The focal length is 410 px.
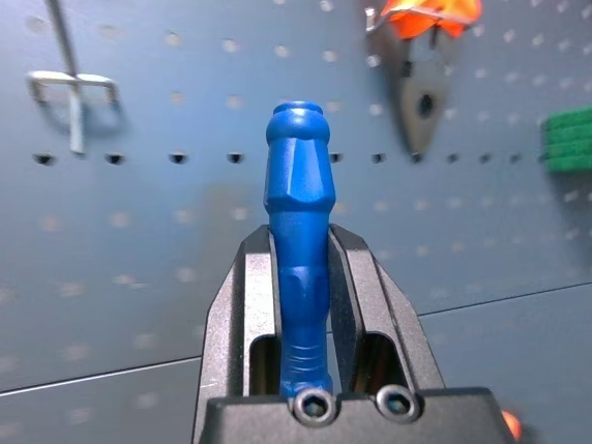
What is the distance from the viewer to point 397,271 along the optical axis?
0.758ft

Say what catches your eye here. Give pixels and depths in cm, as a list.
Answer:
- small blue-handled screwdriver (298, 228): 17.4 cm

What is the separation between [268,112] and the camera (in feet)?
0.658

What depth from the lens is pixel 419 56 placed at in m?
0.217

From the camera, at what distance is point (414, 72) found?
217 millimetres
